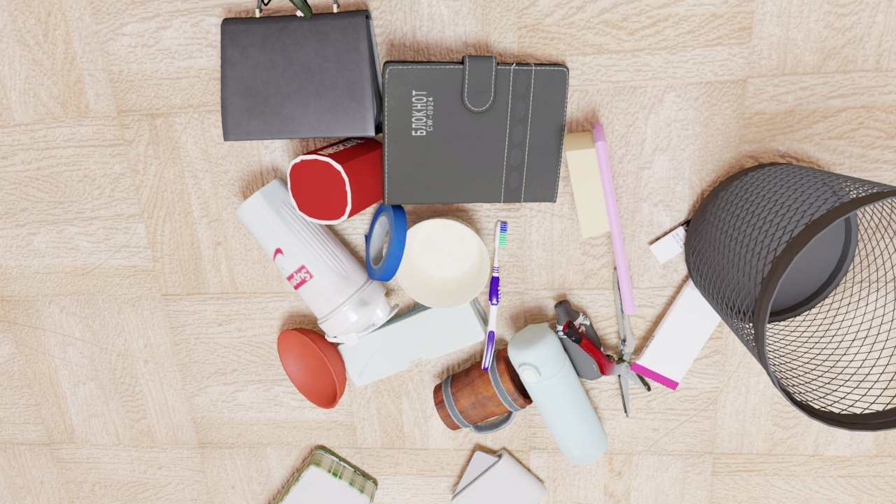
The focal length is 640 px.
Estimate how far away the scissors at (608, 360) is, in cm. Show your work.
Edges: (560, 330), (629, 416)
True size across the view ≈ 13.7 cm
Size in the image = √((629 - 560)² + (416 - 330)²) = 110 px
Depth = focal length · true size / size in the image = 640 · 13.7 / 110 = 79.7 cm
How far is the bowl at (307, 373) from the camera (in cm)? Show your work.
Edges: (292, 328), (334, 407)
True size across the view ≈ 12.0 cm
Size in the image = √((334 - 292)² + (407 - 328)²) = 89 px
Depth = focal length · true size / size in the image = 640 · 12.0 / 89 = 86.3 cm
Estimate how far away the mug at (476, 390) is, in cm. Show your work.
Edges: (441, 419), (520, 378)
True size across the view ≈ 11.8 cm
Size in the image = √((520 - 441)² + (419 - 378)²) = 89 px
Depth = focal length · true size / size in the image = 640 · 11.8 / 89 = 84.9 cm
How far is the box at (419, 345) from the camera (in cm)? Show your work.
Edges: (344, 363), (483, 310)
True size across the view ≈ 19.6 cm
Size in the image = √((483 - 344)² + (363 - 310)²) = 149 px
Depth = focal length · true size / size in the image = 640 · 19.6 / 149 = 84.2 cm
